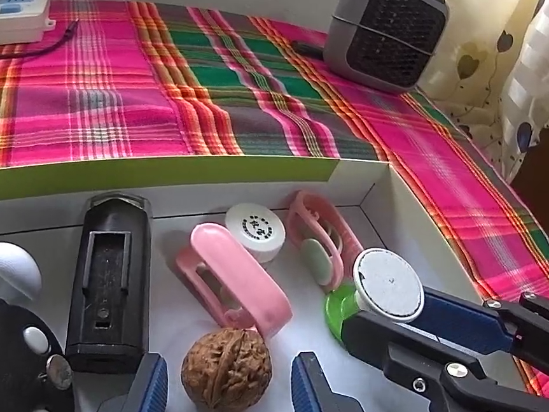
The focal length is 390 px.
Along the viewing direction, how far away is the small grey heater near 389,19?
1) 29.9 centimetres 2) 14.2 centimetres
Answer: 1) 29.9 centimetres
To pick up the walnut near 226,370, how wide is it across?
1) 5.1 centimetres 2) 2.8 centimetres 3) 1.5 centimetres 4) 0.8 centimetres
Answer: 2) 2.8 centimetres
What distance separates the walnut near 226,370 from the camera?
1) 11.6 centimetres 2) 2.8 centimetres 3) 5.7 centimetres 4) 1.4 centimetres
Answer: 1) 11.6 centimetres
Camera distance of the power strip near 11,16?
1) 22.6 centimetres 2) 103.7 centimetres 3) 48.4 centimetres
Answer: 1) 22.6 centimetres
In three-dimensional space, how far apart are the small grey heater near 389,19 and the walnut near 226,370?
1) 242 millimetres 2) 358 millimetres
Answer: 2) 358 millimetres
